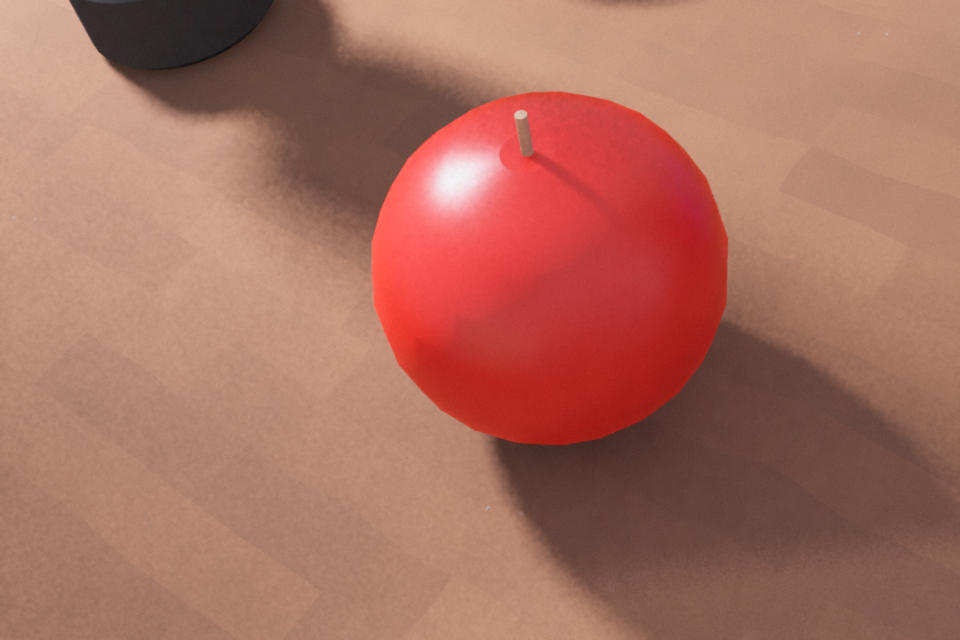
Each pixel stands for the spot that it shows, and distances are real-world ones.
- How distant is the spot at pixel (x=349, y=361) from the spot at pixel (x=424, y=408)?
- 27mm
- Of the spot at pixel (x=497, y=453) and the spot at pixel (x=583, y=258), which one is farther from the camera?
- The spot at pixel (x=497, y=453)
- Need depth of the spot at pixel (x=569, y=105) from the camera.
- 234mm
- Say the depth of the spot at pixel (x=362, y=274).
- 311mm
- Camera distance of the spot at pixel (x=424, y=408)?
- 280mm
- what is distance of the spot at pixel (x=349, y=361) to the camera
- 293mm
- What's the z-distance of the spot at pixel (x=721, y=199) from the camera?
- 306mm
